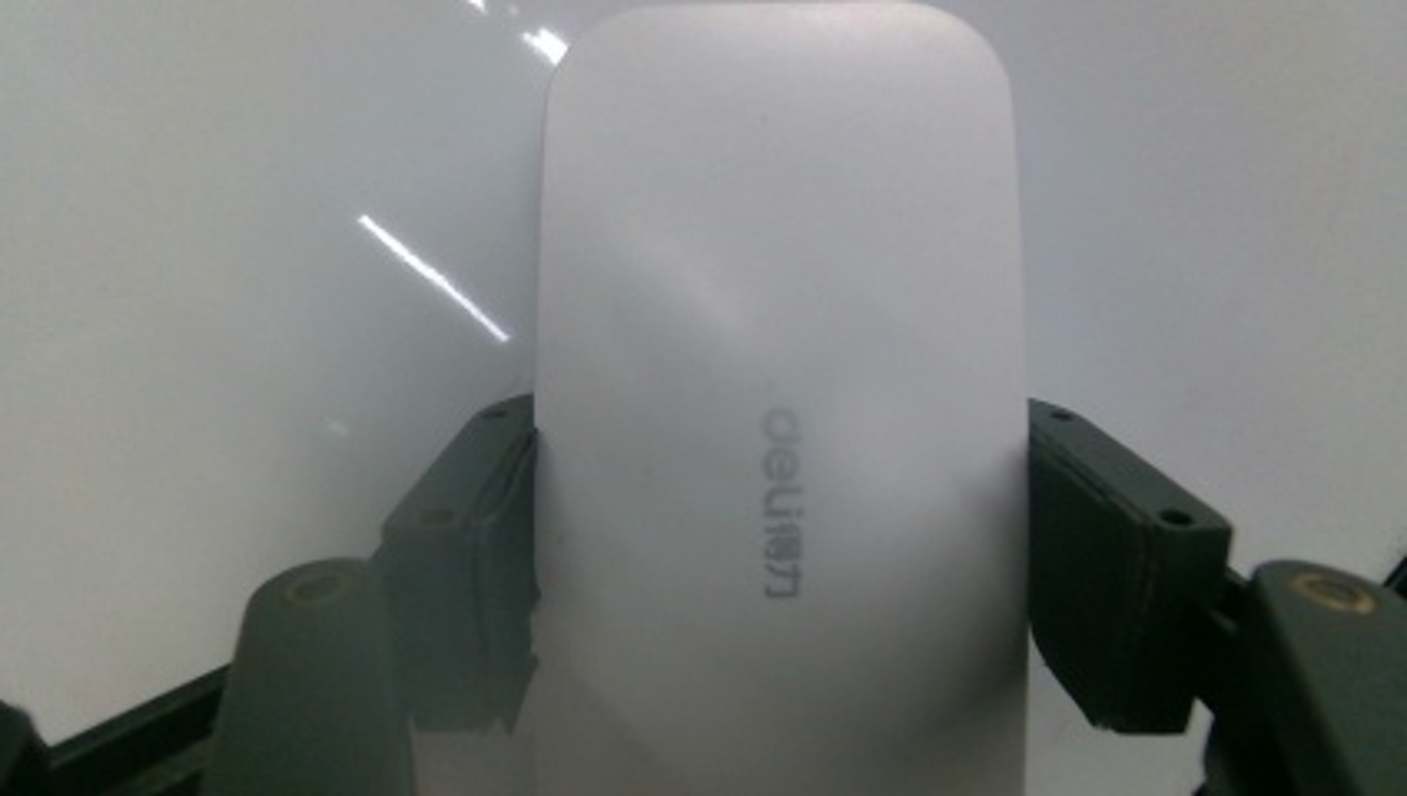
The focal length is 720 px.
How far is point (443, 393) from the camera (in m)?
0.117
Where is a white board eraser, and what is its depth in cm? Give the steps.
Pixel: (778, 625)
Edges: (538, 397), (1023, 402)
Span in the image = sqrt((1023 - 538)^2 + (402 - 397)^2) = 485 px
True span: about 5.9 cm
Distance = focal length * true span / span in the image = 720 * 5.9 / 485 = 8.8 cm
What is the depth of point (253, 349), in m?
0.117
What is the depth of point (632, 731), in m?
0.086
